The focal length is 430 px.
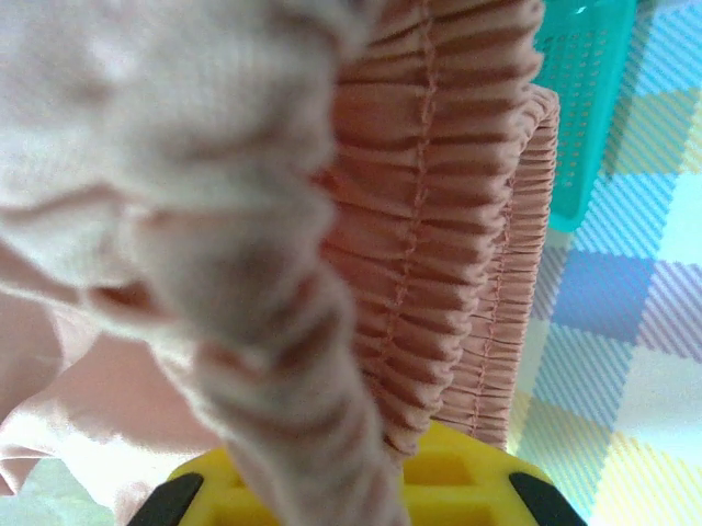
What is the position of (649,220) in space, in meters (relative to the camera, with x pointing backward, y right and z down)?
(-0.436, 0.310, -0.045)

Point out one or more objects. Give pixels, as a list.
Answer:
- teal mesh basket [581,88]

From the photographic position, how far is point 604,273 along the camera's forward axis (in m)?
0.459

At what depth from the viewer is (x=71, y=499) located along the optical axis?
0.295 m

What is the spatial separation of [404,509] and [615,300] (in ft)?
1.564

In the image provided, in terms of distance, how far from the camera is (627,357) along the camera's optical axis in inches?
16.84

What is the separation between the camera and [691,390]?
15.14 inches

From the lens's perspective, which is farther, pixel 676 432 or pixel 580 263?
pixel 580 263

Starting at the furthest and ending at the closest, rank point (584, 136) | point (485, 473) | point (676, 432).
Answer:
1. point (584, 136)
2. point (676, 432)
3. point (485, 473)

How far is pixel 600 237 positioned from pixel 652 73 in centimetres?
18.3

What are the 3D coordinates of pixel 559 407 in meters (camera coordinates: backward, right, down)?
(-0.467, 0.234, 0.156)

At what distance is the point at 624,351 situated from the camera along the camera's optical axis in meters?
0.431

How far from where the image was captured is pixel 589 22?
45.0 cm

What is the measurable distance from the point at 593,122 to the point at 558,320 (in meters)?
0.216

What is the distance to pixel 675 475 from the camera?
38.3 cm

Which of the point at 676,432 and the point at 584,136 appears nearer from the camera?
the point at 676,432

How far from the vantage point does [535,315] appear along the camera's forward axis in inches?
20.02

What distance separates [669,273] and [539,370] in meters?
0.166
